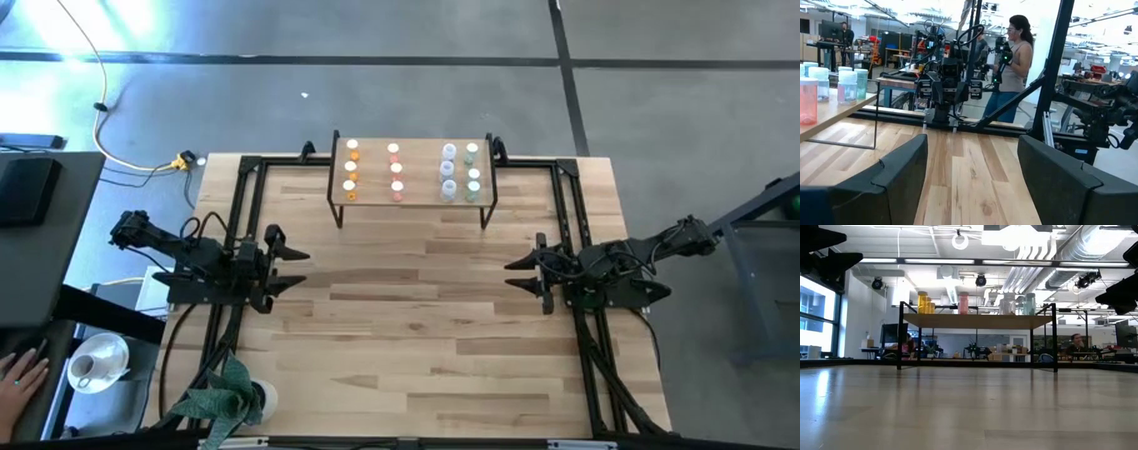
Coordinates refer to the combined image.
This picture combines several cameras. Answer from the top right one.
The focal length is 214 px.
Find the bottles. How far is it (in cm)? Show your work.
Location: (806, 100)
Endpoints: (806, 77), (806, 124)
Span in the image = 124 − 77 = 47 px
Real span ≈ 6.4 cm
Distance from the camera = focal length × real span / span in the image = 214 × 6.4 / 47 = 29.1 cm
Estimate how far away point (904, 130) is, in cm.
70.8
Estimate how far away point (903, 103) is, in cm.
235.4
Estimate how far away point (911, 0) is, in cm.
423.0
